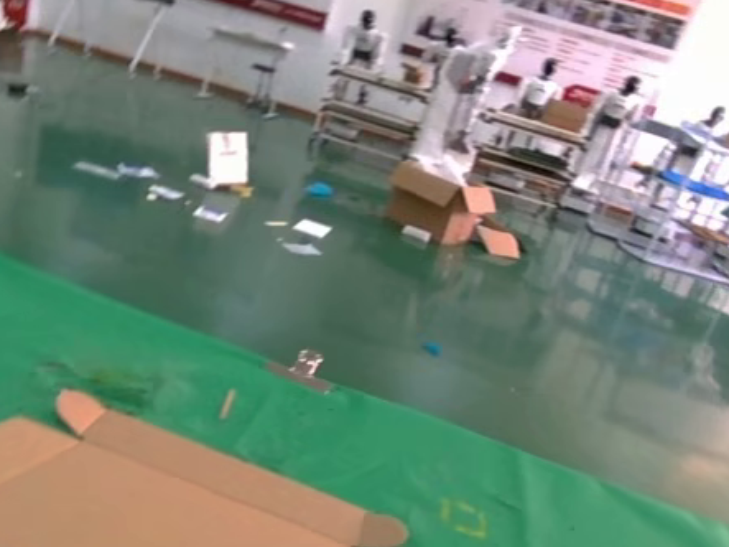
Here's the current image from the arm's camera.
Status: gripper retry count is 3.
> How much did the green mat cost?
I can't tell the mat's price from the photo.
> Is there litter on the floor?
Yes, papers and other scraps are scattered on the floor.
> Depth to the surface at (553, 173), please.
That's 628cm.
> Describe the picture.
A tilted view of a large room with a shiny green floor, scattered papers, an open cardboard box, flat cardboard on a bright green covering in front, and several black-headed humanoid figures near shelves at the back.
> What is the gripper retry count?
The gripper retry count is 3.
